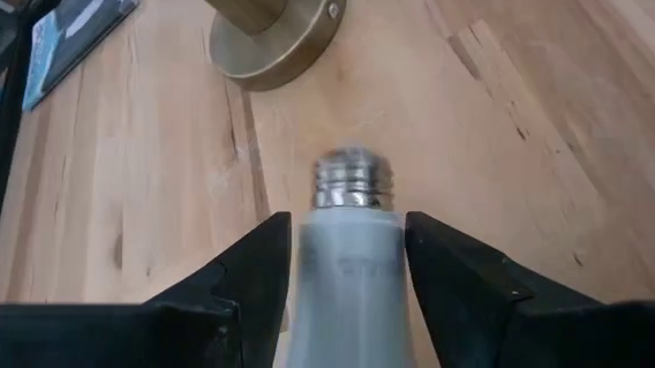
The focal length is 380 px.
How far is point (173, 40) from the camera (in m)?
0.319
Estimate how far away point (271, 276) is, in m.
0.076
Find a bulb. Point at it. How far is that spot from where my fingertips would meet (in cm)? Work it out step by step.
Where the fingertips would meet: pixel (355, 229), depth ~ 11.0 cm
Bulb: pixel (352, 327), depth ~ 9.3 cm
Ahead = object depth - fingertip depth = 9.3 - 11.0 = -1.7 cm
Right of the fingertips ~ -0.2 cm
Down from the fingertips ~ 2.2 cm
Straight-line distance = sqrt(ahead**2 + right**2 + down**2) = sqrt((-1.7)**2 + (-0.2)**2 + 2.2**2) = 2.8 cm
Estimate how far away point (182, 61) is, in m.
0.299
